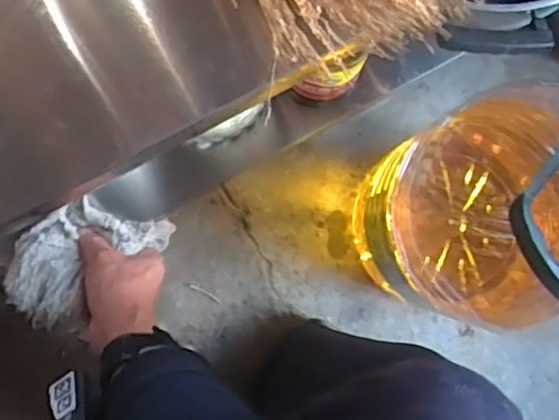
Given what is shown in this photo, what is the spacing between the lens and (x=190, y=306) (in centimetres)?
76.9

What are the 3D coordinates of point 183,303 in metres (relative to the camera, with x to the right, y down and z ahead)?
(-0.107, 0.105, 0.768)

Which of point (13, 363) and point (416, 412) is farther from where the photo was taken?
point (13, 363)

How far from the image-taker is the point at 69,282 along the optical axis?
59.9 cm

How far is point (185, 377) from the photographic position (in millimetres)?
444

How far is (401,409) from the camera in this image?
0.332 meters

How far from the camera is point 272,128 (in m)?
0.711

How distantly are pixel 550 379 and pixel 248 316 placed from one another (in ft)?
1.209

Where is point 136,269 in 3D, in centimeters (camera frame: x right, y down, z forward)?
(-12.3, 5.1, 59.5)

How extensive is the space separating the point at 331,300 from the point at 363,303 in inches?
1.44

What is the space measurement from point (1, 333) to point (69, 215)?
0.720ft

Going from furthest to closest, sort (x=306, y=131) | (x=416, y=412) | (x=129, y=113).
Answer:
(x=306, y=131) → (x=129, y=113) → (x=416, y=412)

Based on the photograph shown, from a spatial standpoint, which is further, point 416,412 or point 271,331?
point 271,331

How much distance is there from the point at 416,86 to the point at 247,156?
0.754ft

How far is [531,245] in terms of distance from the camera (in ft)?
1.112

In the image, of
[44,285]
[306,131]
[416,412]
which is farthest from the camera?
[306,131]

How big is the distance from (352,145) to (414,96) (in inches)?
3.77

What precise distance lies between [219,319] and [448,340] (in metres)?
0.265

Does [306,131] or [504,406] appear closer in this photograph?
[504,406]

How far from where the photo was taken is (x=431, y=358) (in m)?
0.378

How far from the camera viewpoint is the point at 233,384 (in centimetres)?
76.9

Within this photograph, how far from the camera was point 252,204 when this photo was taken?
77.5cm

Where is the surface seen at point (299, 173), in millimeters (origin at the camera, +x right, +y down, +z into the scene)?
(23, -42, 779)
